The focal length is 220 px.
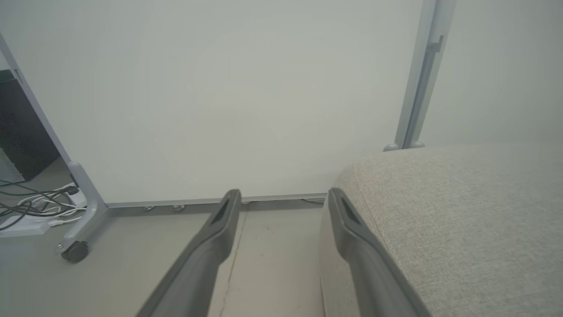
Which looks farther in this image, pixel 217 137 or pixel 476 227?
pixel 217 137

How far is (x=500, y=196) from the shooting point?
0.686 feet

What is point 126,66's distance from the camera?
0.500 meters

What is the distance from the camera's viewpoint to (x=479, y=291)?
0.477 feet

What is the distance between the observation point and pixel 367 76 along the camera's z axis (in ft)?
1.719

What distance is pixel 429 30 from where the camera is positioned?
1.549ft

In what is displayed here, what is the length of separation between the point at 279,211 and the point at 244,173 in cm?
19.9

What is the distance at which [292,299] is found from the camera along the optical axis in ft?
1.649

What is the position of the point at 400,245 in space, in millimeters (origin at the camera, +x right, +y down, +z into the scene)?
(110, 64, 199)

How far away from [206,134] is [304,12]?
37.8cm

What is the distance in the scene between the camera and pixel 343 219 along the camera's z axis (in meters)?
0.085

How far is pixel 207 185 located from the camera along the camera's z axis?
0.688 m

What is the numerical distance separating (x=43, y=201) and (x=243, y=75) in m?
1.022

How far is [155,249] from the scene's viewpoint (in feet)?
2.123

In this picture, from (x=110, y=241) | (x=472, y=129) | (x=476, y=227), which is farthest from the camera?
(x=110, y=241)

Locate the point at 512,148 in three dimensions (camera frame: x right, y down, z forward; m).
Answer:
(0.343, -0.043, 0.307)

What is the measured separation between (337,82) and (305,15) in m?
0.161

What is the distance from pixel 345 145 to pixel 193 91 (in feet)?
1.421

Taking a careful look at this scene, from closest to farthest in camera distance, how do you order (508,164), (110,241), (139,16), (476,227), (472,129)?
(476,227) → (508,164) → (139,16) → (472,129) → (110,241)

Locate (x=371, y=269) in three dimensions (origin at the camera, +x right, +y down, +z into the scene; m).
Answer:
(0.027, 0.028, 0.065)

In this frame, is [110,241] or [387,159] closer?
[387,159]

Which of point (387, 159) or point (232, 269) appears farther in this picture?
point (232, 269)

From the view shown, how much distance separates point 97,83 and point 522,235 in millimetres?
795
